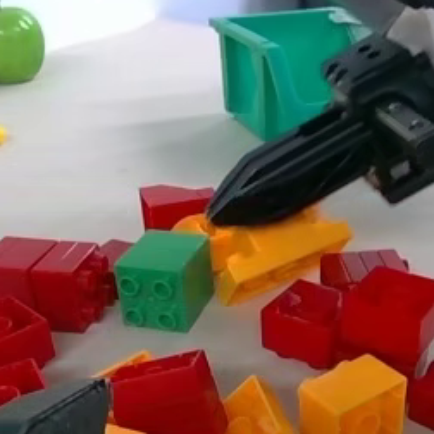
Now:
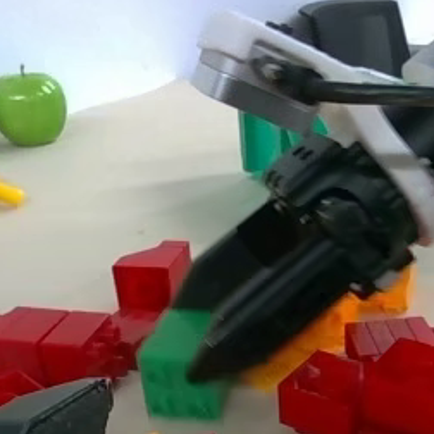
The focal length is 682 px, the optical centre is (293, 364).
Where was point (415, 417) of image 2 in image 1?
[390, 338]
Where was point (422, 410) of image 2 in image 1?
[396, 331]
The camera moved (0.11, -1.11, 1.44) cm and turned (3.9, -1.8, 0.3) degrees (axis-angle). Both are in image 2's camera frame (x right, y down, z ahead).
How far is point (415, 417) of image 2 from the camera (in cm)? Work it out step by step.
In image 1: (390, 338)
Lens distortion: small
Without the rotation = (390, 338) rotated by (-3.9, 1.8, -0.3) degrees = (412, 384)
Disparity in y = 384 - 417 = -33 px
Pixels from centre = 384 - 364 = 20 px
Depth = (focal length * move down - pixels from centre * move ahead) / disparity = (682 * (-1.11) - 20 * 1.44) / (-33) = (-757.02 - 28.8) / (-33) = -785.82 / (-33) = 23.8 cm
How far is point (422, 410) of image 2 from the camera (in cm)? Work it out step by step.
In image 1: (396, 331)
Lens distortion: small
Without the rotation = (396, 331) rotated by (-3.9, 1.8, -0.3) degrees = (418, 377)
Disparity in y = 377 - 410 = -33 px
Pixels from centre = 377 - 364 = 13 px
Depth = (focal length * move down - pixels from centre * move ahead) / disparity = (682 * (-1.11) - 13 * 1.44) / (-33) = (-757.02 - 18.72) / (-33) = -775.74 / (-33) = 23.5 cm
